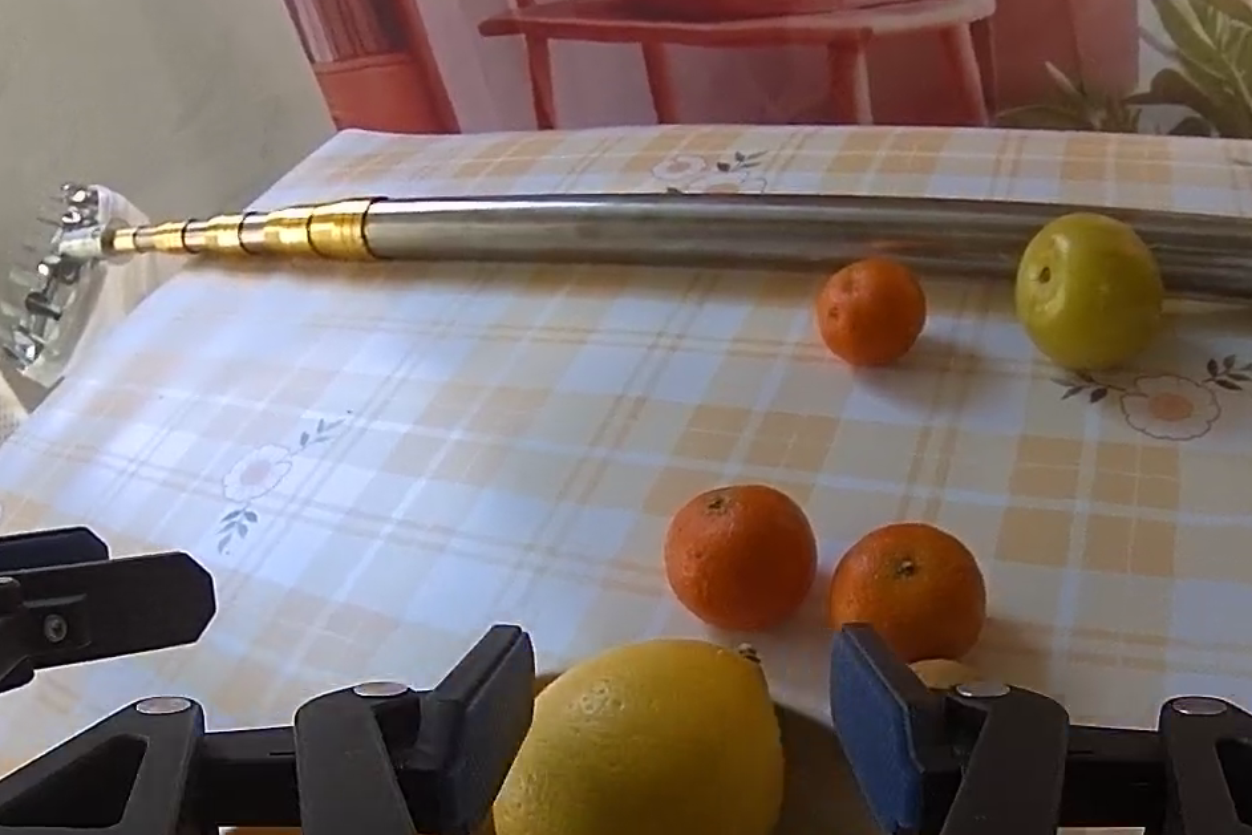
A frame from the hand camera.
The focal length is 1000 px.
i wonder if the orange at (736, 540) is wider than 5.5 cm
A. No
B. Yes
A
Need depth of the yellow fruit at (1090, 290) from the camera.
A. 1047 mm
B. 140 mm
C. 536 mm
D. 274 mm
D
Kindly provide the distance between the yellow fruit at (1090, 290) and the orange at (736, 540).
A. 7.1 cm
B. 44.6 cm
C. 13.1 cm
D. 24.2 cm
C
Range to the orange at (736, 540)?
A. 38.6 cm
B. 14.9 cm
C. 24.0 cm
C
